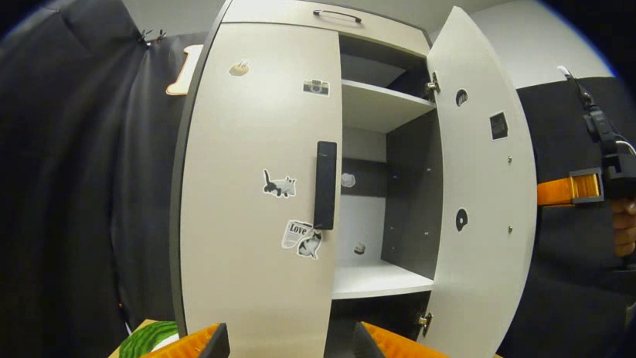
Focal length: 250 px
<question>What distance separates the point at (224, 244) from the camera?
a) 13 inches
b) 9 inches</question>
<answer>a</answer>
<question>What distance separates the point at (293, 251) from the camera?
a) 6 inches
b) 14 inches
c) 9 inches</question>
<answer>b</answer>
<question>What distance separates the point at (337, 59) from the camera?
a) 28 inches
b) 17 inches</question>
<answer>b</answer>
